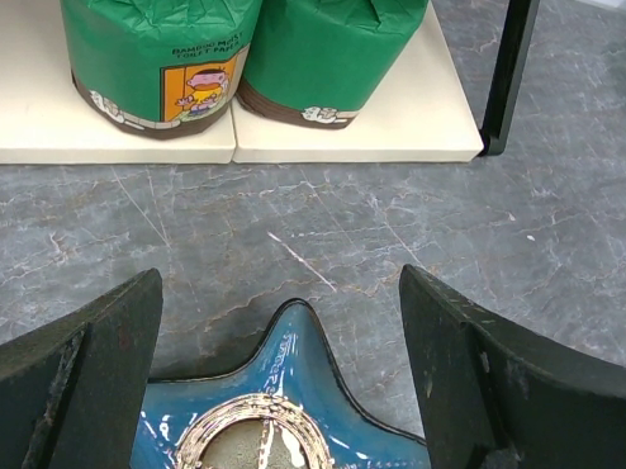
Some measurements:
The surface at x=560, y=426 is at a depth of 0.066 m.
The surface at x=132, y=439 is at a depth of 0.121 m.
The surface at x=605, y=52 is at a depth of 0.635 m.
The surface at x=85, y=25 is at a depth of 0.255 m.
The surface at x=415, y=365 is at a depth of 0.135 m.
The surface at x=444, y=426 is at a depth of 0.112 m.
